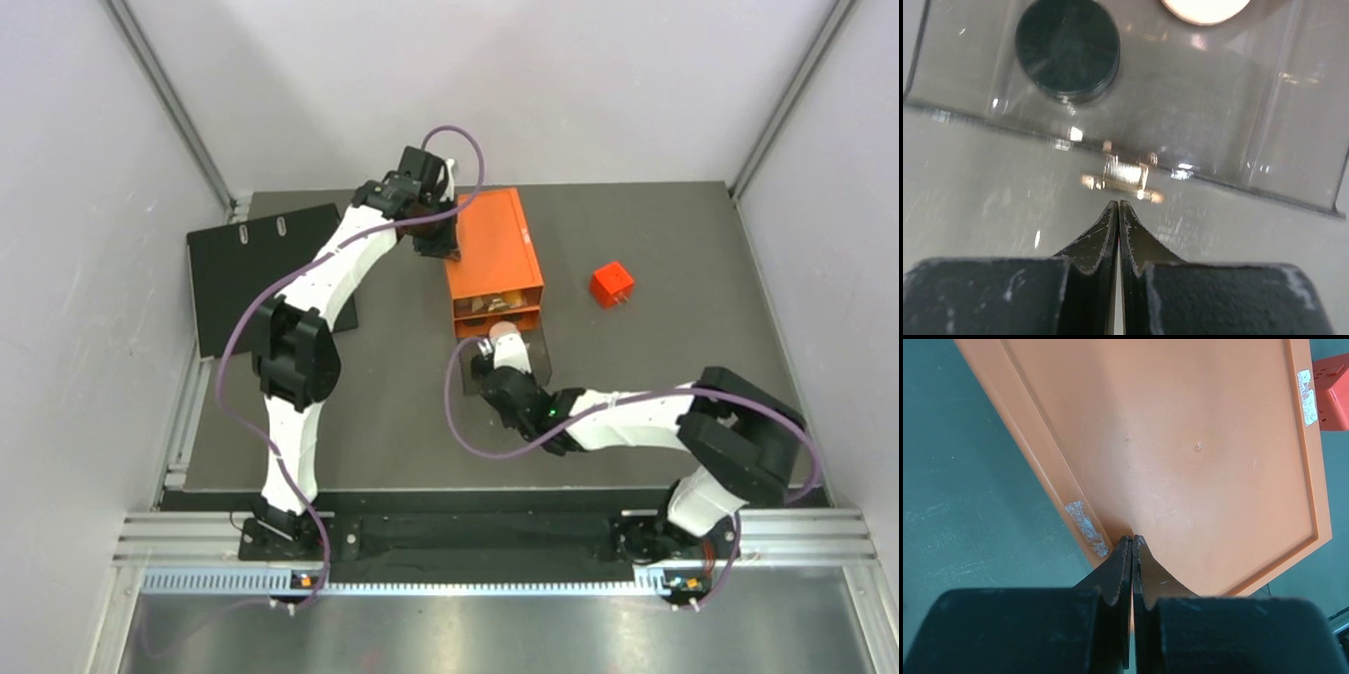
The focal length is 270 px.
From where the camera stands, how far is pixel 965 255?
154mm

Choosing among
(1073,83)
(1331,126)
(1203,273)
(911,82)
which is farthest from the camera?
(1331,126)

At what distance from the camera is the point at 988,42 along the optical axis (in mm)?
150

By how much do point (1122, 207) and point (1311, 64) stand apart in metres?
0.146

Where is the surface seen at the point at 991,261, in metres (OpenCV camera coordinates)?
(-0.017, 0.011, 0.034)

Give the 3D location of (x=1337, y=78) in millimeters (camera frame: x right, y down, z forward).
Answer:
(132, -57, 168)

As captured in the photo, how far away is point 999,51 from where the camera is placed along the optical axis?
150 millimetres

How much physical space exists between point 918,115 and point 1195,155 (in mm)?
158

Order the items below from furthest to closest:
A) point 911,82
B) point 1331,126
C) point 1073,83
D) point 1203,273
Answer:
1. point 1331,126
2. point 911,82
3. point 1073,83
4. point 1203,273

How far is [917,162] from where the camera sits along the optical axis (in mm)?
150

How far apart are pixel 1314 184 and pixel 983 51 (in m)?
0.212

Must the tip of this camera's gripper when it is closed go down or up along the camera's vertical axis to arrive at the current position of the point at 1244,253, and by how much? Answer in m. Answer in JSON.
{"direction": "down", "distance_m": 0.032}

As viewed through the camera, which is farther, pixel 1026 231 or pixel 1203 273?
pixel 1026 231

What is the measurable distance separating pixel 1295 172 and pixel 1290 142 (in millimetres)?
19

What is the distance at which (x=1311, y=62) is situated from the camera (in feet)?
0.545

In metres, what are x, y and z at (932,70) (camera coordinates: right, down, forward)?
(-0.106, -0.054, 0.148)

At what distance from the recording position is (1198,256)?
0.546 feet

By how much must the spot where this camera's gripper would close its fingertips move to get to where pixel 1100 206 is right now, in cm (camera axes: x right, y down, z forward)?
(-1.1, 0.1, 1.1)

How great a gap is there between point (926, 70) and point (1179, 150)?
5.83 inches

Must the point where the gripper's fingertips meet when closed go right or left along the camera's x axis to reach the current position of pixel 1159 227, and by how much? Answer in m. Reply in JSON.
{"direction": "right", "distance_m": 0.024}

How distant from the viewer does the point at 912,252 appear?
0.152 meters

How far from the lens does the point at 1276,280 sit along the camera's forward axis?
3.3 cm

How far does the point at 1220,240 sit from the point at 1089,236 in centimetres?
10.3

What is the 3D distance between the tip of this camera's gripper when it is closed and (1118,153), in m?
0.031

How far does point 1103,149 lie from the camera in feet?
0.518

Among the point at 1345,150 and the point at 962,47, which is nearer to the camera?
the point at 962,47
